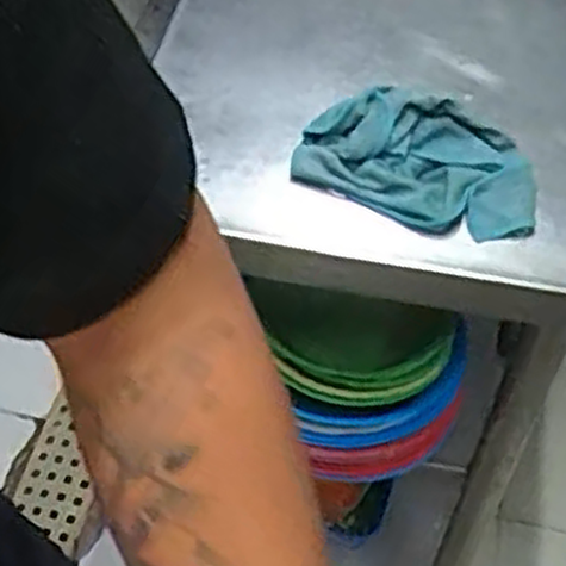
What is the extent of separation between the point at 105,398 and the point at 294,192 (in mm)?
345

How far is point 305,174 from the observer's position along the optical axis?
2.144ft

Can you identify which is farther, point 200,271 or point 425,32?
point 425,32

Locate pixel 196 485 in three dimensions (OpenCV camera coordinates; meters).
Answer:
(-0.030, 0.071, 0.326)

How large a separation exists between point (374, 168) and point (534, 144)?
132 millimetres

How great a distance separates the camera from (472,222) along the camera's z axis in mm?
629

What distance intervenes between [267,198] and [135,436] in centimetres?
34.3

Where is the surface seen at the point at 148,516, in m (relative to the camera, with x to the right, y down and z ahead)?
(-0.048, 0.083, 0.331)

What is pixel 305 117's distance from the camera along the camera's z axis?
674mm

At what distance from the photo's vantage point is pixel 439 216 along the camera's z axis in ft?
2.06

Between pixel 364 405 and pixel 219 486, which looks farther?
pixel 364 405

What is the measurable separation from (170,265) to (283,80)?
0.42 meters

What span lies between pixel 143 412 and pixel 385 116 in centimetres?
37.6

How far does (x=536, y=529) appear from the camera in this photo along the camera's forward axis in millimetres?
1410

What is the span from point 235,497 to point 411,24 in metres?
0.52

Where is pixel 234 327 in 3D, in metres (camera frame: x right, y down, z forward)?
(-0.017, 0.016, 0.333)

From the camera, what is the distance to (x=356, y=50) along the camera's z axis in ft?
2.42

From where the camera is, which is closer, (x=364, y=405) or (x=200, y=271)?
(x=200, y=271)

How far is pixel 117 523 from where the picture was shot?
340 mm

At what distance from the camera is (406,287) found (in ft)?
2.01

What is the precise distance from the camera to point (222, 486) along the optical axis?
0.33 metres
